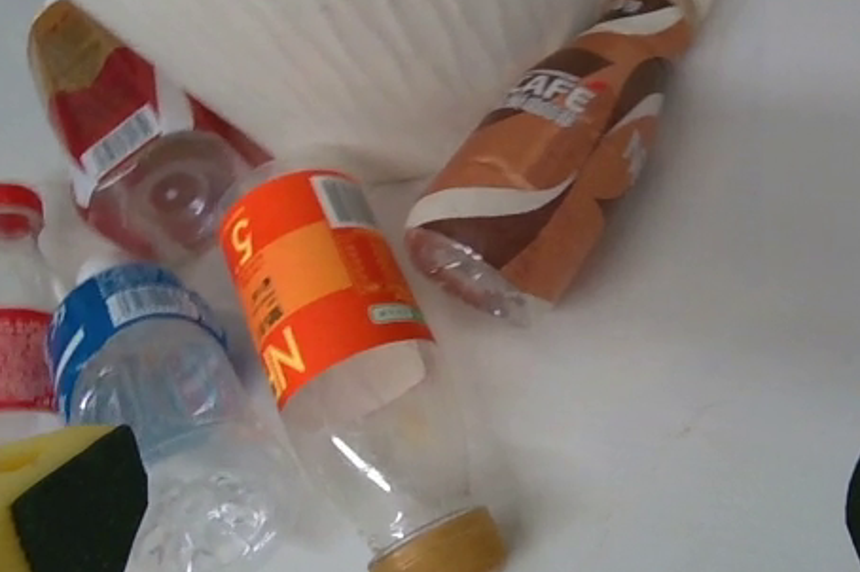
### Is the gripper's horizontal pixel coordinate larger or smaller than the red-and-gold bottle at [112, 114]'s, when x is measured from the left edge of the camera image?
larger

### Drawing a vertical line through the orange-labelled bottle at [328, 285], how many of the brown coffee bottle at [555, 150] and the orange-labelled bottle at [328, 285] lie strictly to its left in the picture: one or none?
none

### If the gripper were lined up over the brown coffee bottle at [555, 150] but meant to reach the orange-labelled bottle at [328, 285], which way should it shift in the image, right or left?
left

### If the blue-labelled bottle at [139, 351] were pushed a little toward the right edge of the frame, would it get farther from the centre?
no

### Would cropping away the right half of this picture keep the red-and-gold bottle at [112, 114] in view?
yes

